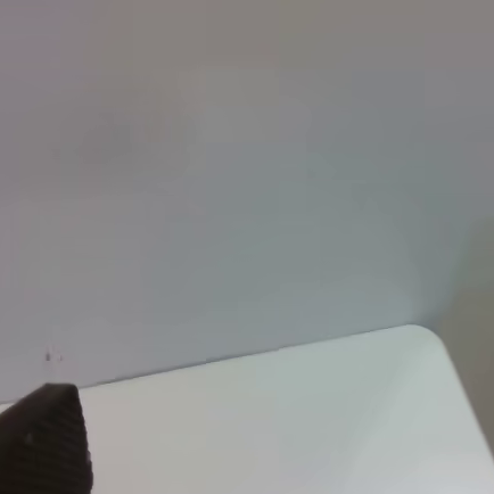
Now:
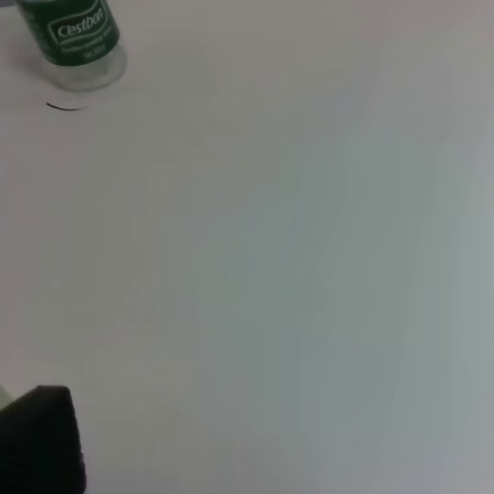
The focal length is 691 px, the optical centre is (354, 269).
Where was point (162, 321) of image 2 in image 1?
out of view
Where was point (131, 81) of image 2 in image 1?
out of view
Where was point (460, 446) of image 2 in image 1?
out of view
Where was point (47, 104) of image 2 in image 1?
out of view
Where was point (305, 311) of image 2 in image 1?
out of view
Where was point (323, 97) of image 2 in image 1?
out of view
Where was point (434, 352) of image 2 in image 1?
out of view
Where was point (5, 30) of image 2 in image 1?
out of view
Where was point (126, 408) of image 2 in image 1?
out of view
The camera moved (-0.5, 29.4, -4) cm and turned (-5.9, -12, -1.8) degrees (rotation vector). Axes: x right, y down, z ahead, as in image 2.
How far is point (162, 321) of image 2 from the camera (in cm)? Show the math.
In image 1: out of view, so can't triangulate
Estimated depth ≈ 37.6 cm
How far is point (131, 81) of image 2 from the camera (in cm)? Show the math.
In image 1: out of view, so can't triangulate
Estimated depth ≈ 49.3 cm
